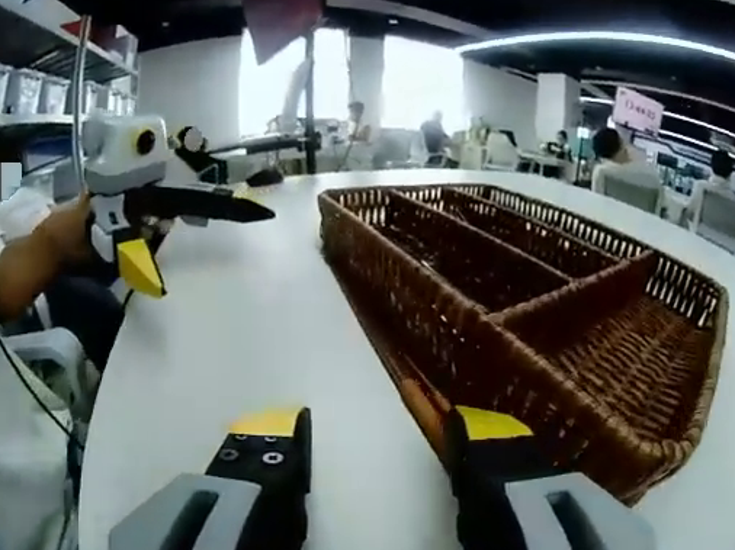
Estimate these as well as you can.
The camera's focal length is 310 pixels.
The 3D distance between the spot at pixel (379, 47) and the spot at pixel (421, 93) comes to 38.7 inches.
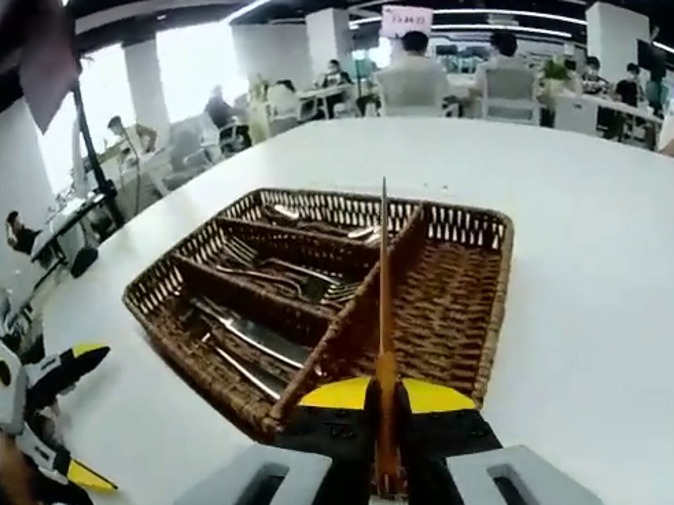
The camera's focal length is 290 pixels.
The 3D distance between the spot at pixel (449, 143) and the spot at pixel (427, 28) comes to 93.2 inches.
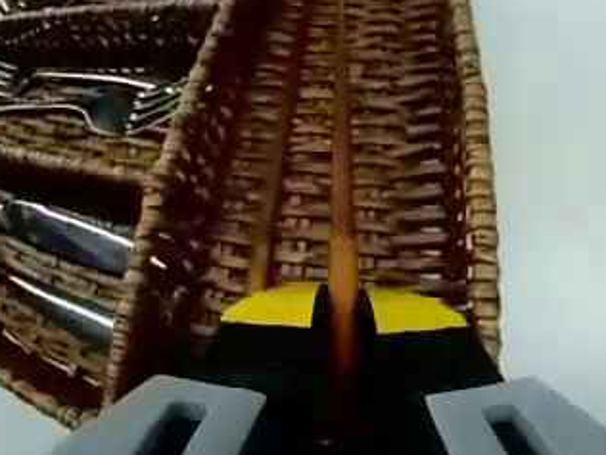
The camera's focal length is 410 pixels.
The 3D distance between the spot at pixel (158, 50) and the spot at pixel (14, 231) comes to 4.7 inches.
